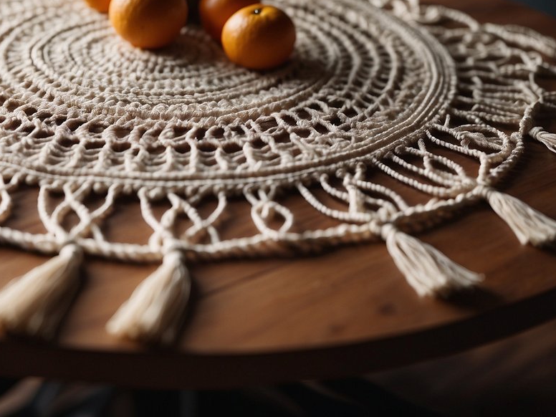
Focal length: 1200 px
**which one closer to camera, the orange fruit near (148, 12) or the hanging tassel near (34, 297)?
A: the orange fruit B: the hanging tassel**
B: the hanging tassel

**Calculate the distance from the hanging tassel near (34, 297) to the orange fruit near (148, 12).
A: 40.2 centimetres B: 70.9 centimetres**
A: 40.2 centimetres

